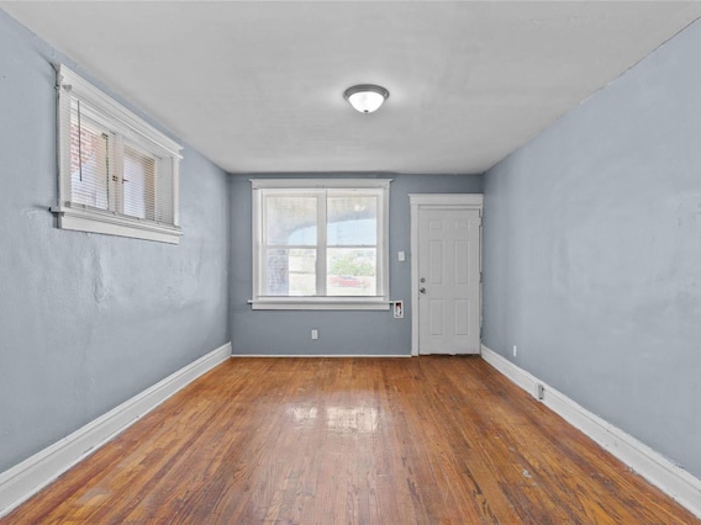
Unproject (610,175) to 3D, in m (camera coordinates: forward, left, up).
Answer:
(2.75, -1.76, 0.59)

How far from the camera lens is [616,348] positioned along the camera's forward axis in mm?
2674

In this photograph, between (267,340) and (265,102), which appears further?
(267,340)

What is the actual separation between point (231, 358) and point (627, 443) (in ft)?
14.4

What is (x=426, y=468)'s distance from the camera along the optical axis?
2452mm

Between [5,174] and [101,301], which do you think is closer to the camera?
[5,174]

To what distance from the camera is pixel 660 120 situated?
7.54 ft

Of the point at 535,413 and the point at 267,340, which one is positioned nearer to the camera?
the point at 535,413

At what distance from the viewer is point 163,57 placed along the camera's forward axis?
244 cm

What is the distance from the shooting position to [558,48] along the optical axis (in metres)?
2.32

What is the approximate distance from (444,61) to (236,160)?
3058 mm

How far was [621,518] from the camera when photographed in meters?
1.98

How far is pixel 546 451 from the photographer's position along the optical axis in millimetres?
2676

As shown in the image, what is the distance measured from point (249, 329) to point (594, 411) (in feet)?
13.3

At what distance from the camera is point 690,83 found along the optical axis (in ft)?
6.89

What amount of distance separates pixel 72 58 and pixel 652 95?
348cm

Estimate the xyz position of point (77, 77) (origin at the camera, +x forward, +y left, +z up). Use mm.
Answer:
(2543, 1703, 1158)

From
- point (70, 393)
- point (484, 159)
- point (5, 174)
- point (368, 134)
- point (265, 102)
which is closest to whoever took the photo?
point (5, 174)

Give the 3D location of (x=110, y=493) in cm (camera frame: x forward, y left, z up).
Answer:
(221, 130, -125)

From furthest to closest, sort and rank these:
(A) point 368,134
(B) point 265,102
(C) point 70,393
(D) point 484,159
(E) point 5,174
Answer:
(D) point 484,159 > (A) point 368,134 > (B) point 265,102 > (C) point 70,393 > (E) point 5,174

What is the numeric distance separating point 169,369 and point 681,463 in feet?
12.6

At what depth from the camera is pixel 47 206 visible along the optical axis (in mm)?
2347

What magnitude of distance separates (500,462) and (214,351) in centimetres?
355
